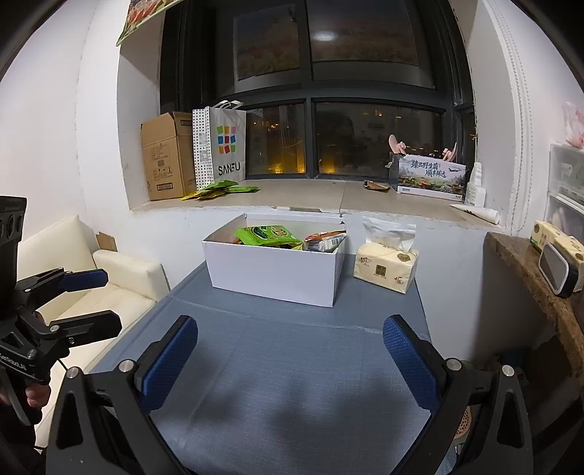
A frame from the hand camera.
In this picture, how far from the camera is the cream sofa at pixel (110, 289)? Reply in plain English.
The cream sofa at pixel (110, 289) sits 91.6 centimeters from the camera.
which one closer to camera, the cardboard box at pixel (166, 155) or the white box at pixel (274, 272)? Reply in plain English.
When the cardboard box at pixel (166, 155) and the white box at pixel (274, 272) are compared by distance to the camera, the closer is the white box.
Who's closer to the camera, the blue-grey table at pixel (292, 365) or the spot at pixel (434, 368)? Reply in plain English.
Weighing the blue-grey table at pixel (292, 365) against the spot at pixel (434, 368) for camera distance, the nearer is the spot at pixel (434, 368).
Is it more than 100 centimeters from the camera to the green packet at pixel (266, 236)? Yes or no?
no
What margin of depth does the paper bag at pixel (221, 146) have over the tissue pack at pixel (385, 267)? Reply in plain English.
The range offset of the paper bag at pixel (221, 146) beyond the tissue pack at pixel (385, 267) is 48.3 centimeters.
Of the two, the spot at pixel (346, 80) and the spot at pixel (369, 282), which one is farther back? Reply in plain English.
Of the spot at pixel (346, 80) and the spot at pixel (369, 282), the one with the larger depth is the spot at pixel (346, 80).
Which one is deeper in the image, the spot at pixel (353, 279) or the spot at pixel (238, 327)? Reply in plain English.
Between the spot at pixel (238, 327) and the spot at pixel (353, 279), the greater distance from the camera belongs to the spot at pixel (353, 279).
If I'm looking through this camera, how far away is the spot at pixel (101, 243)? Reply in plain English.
Along the camera's viewing axis, the spot at pixel (101, 243) is 102.5 centimeters out.
